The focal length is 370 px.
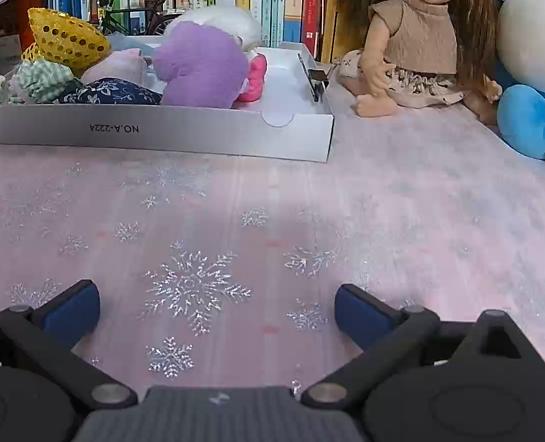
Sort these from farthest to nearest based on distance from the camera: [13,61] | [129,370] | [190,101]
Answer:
[13,61]
[190,101]
[129,370]

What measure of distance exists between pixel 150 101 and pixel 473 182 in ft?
0.866

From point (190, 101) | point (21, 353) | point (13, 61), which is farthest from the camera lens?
point (13, 61)

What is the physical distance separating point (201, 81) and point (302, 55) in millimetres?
189

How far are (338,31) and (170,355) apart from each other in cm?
42.2

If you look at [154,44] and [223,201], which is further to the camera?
[154,44]

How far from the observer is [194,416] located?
0.051m

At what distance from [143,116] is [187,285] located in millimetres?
125

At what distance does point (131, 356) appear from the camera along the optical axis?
13.0 centimetres

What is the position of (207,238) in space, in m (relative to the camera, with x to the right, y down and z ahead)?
(-0.032, 0.009, 0.184)

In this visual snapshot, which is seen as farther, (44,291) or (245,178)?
(245,178)

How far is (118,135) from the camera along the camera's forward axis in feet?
0.764

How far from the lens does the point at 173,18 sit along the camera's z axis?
0.387m

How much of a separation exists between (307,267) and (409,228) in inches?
2.90

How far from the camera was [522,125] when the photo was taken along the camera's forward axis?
0.999 ft

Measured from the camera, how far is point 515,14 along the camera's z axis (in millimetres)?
295

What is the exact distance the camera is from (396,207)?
0.223 m

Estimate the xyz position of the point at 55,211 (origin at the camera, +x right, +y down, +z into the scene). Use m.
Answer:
(-0.122, -0.004, 0.185)

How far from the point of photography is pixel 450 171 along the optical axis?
0.268m

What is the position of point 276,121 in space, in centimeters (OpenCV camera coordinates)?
(0.4, -6.3, 23.1)

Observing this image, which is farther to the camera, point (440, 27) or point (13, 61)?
point (13, 61)

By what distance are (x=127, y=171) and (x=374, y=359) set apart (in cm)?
19.5

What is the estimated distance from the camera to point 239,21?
28.3 centimetres
